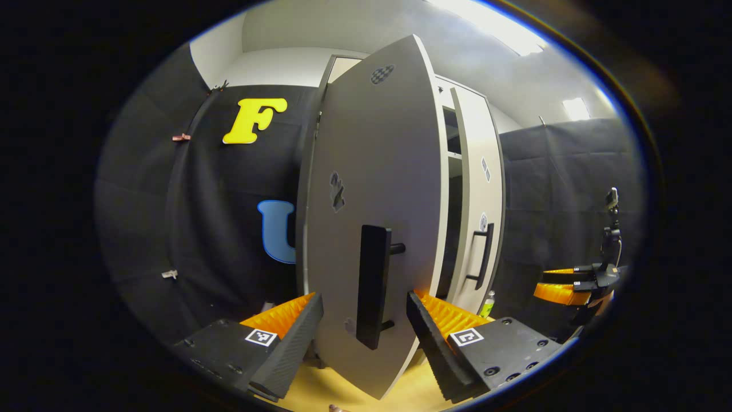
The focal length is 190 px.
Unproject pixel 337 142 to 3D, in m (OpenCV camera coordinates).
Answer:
(-0.045, -0.124, 0.282)

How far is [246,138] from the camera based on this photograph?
2.327 ft

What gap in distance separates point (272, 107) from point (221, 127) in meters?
0.318

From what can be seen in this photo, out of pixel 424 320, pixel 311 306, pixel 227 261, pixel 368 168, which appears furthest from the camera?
pixel 227 261

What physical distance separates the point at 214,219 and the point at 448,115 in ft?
3.404

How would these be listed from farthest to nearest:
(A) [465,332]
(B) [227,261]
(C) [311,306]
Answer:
(B) [227,261] > (C) [311,306] > (A) [465,332]

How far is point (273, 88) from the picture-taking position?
778mm

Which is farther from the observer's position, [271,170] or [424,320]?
[271,170]

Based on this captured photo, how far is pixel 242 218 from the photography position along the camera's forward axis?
718 mm

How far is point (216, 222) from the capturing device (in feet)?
2.095

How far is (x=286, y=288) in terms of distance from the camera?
807 mm

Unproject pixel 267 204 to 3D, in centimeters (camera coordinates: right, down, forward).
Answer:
(-46.2, -1.9, 77.9)

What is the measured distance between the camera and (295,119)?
84.6cm

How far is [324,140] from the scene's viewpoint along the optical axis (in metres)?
0.324

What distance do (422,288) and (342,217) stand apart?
15.3 cm

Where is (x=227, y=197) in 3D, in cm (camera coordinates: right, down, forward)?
(-63.7, -5.8, 67.6)

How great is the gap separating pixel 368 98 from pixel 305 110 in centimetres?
85.9

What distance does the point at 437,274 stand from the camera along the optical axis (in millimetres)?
137

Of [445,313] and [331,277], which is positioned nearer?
[445,313]

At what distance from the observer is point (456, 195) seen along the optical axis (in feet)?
2.055

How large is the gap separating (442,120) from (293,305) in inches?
8.61

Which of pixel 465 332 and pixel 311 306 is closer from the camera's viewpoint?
pixel 465 332

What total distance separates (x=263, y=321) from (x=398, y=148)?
206mm
